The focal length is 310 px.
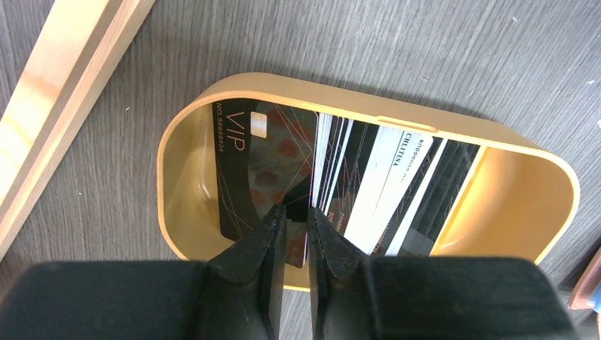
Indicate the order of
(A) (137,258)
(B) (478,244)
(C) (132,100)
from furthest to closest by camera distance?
(A) (137,258)
(B) (478,244)
(C) (132,100)

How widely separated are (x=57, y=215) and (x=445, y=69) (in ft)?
0.795

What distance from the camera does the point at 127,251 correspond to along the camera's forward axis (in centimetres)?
20.8

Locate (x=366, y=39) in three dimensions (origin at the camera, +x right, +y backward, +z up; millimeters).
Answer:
(30, -141, 61)

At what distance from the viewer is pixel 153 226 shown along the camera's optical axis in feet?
0.647

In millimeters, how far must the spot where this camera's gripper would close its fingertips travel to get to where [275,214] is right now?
25

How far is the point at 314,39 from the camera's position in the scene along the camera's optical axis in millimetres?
141

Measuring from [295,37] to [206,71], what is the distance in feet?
0.151

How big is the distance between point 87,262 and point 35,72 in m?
0.108

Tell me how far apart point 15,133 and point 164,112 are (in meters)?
0.059

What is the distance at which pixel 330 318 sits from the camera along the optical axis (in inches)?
2.37

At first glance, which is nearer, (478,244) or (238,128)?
(238,128)

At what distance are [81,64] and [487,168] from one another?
198mm

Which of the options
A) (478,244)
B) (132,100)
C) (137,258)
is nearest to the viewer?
(132,100)

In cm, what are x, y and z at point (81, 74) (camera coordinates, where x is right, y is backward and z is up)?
(-8.3, -11.5, 3.7)

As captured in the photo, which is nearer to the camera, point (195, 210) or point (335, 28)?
point (335, 28)

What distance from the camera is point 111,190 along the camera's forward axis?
0.183 meters

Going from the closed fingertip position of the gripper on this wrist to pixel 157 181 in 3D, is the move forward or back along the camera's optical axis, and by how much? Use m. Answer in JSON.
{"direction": "back", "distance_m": 0.021}

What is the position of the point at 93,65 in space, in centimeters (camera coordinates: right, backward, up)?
(-8.1, -11.8, 4.2)

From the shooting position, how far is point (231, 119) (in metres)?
0.140

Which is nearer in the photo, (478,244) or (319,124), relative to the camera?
(319,124)

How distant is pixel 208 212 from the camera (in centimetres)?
17.7

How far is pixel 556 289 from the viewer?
0.230m

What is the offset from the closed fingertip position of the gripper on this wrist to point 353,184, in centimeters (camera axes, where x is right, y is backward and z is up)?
(2.9, -0.4, 1.2)

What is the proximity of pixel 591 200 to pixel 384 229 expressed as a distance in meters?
0.136

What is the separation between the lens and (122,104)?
0.156 m

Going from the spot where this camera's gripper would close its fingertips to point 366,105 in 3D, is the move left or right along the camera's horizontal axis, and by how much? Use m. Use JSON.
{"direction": "right", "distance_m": 0.030}
